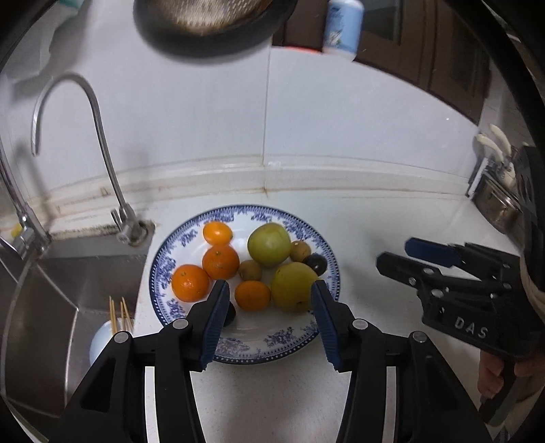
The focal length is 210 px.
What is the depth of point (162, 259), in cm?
22.8
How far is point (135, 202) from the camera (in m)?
0.324
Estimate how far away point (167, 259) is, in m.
0.230
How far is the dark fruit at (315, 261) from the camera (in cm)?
22.8
